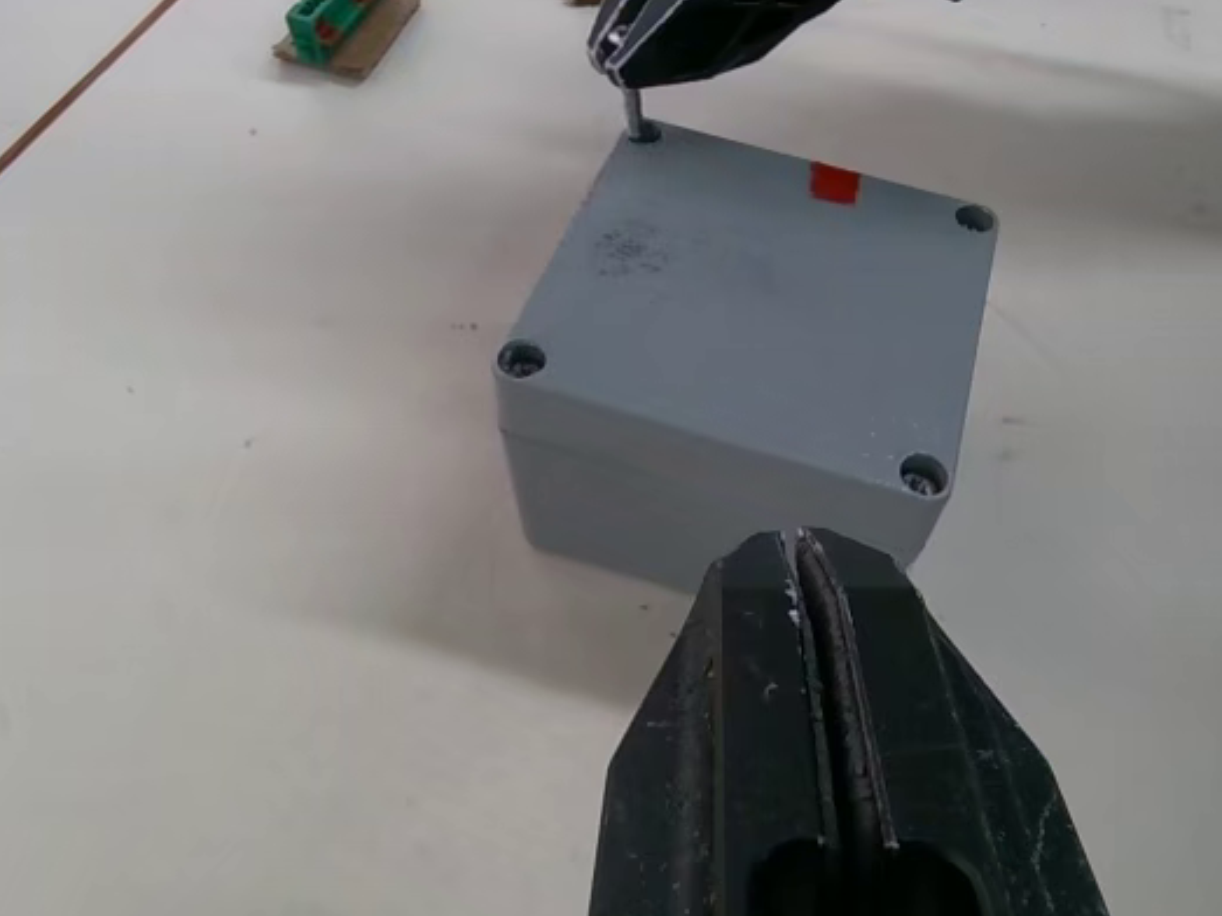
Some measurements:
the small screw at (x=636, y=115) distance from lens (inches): 7
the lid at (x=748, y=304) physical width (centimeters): 7
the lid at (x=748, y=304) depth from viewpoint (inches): 6
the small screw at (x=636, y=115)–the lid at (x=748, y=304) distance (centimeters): 5
